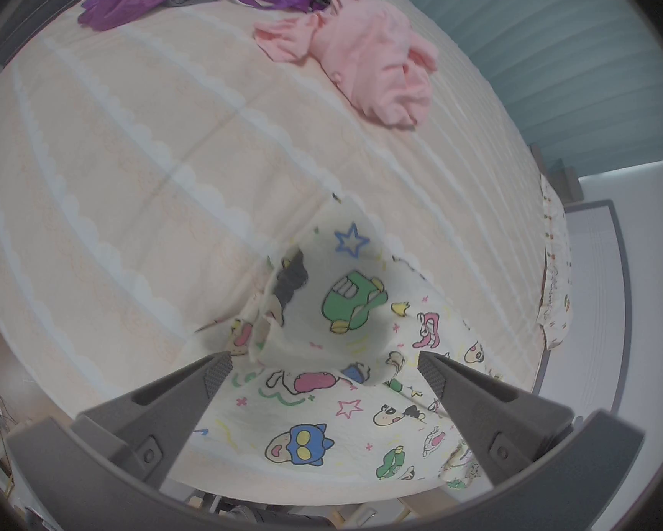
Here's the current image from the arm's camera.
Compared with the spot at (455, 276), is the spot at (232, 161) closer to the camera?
yes
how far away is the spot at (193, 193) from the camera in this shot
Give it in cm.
11.4 cm
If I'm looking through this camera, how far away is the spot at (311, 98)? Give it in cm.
15.6 cm
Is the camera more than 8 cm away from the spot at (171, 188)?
yes
